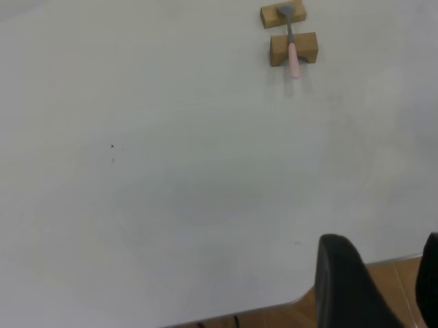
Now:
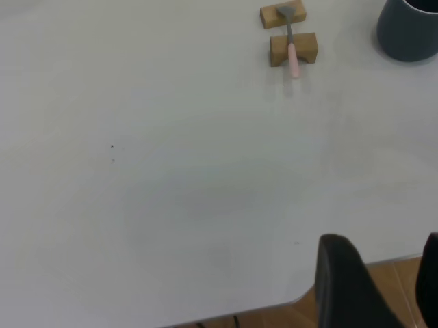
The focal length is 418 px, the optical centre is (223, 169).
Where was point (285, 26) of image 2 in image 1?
[285, 26]
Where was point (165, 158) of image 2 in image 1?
[165, 158]
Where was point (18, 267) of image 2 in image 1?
[18, 267]
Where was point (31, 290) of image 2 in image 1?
[30, 290]
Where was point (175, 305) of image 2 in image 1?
[175, 306]
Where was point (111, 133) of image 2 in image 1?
[111, 133]
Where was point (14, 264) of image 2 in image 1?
[14, 264]
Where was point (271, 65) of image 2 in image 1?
[271, 65]
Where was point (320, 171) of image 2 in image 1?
[321, 171]
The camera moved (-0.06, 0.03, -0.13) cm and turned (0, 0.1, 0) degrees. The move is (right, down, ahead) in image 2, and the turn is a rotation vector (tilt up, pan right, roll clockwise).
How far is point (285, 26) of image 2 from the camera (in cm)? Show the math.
In image 1: (285, 26)
Lens distortion: small
With the camera's turn undone = (285, 26) rotated by (0, -0.1, 0) degrees = (284, 26)
Disparity in x = 284 − 285 = -1 px, too small to triangulate
Estimated depth ≈ 61.6 cm
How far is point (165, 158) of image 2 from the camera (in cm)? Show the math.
In image 1: (165, 158)
Lens distortion: small
With the camera's turn undone = (165, 158) rotated by (0, -0.1, 0) degrees = (164, 158)
Disparity in x = 164 − 165 = -1 px, too small to triangulate
Estimated depth ≈ 53.1 cm
